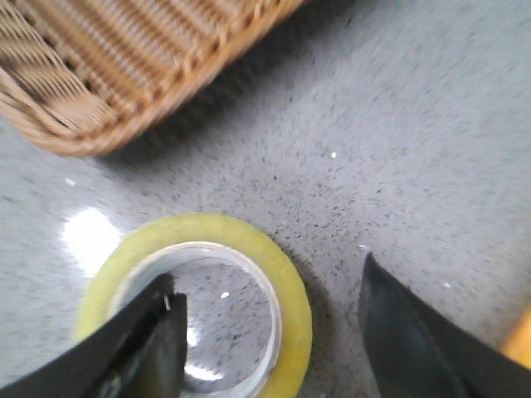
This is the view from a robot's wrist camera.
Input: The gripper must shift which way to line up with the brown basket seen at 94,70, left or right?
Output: I'd say left.
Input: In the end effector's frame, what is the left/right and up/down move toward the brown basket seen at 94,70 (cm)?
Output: Move 10.7 cm left and 5.1 cm up.
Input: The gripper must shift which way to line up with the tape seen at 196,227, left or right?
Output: I'd say left.
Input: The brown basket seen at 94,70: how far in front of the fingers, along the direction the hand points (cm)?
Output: 16.4 cm forward.
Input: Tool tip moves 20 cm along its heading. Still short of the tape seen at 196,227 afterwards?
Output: Nope
